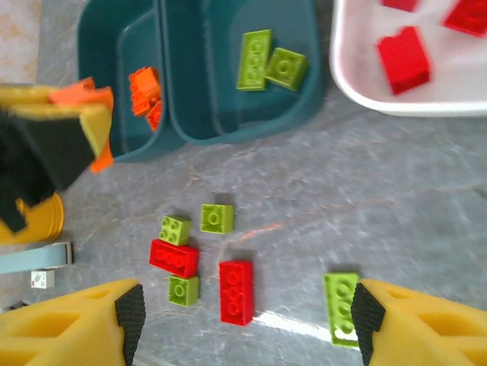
Shifting my gaze from the green lego at x=340, y=285 to the oblong yellow-green plastic brick at x=256, y=42 in this shot, do my eyes move left or right?
(1) left (2) right
-> (1)
Horizontally speaking, is the oblong yellow-green plastic brick at x=256, y=42 between the green lego at x=340, y=285 and the left edge of the image?
(1) yes (2) no
-> (1)
